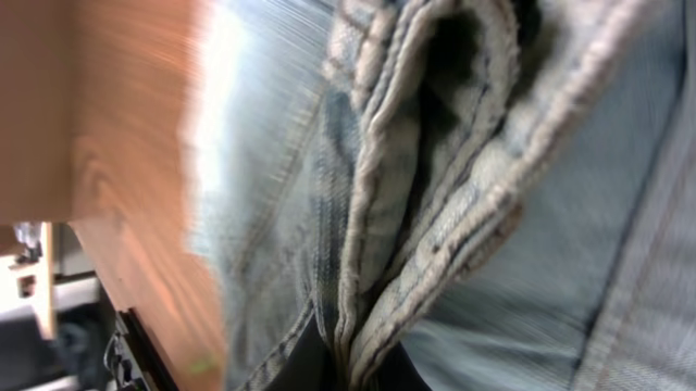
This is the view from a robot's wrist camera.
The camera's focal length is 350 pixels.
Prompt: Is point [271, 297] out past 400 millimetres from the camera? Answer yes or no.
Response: no

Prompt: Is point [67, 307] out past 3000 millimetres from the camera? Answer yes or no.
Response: no

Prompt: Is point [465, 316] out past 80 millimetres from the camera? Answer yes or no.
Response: yes

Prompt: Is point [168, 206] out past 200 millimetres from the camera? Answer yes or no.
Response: yes

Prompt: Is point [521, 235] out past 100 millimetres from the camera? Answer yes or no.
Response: yes

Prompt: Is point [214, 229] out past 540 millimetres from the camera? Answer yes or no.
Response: no

